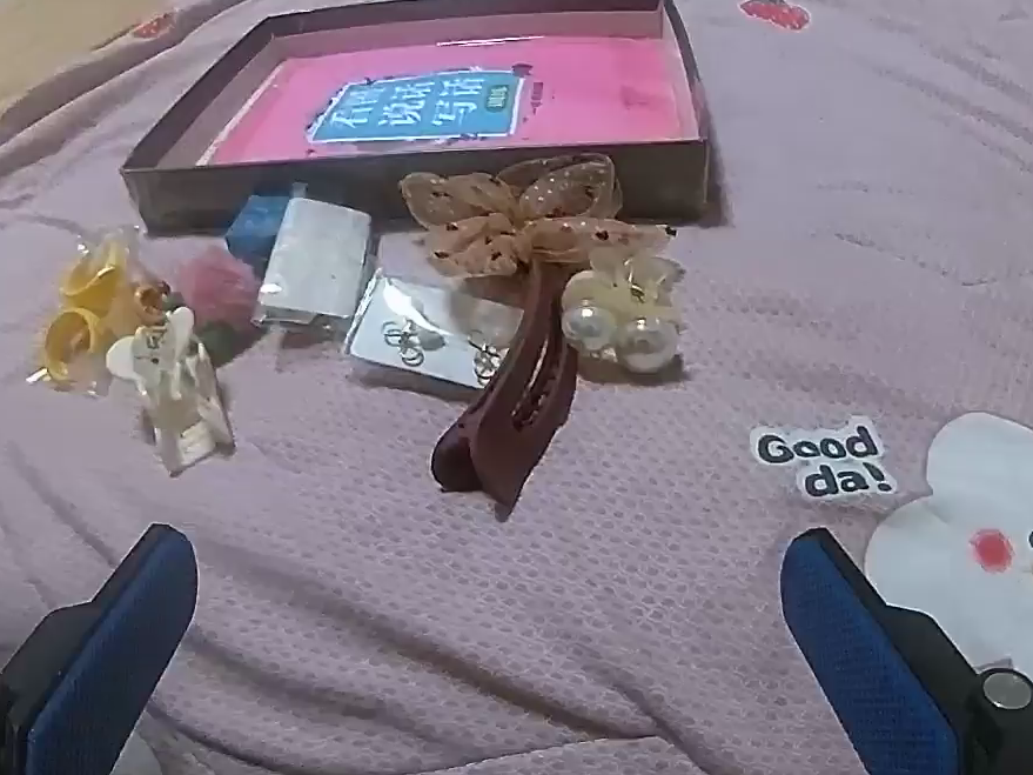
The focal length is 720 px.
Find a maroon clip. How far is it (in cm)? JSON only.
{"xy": [498, 441], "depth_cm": 22.9}
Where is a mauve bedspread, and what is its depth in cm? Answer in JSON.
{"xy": [557, 733], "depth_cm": 18.3}
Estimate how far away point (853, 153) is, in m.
0.343
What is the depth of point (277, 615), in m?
0.204
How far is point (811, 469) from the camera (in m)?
0.216
